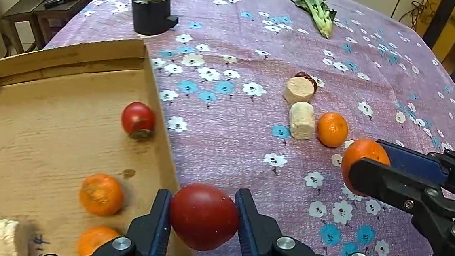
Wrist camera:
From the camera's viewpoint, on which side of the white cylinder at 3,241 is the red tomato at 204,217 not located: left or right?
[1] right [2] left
2
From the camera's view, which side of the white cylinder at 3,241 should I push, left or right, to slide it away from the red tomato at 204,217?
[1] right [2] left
1
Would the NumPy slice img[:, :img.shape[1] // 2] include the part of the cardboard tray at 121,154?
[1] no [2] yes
2
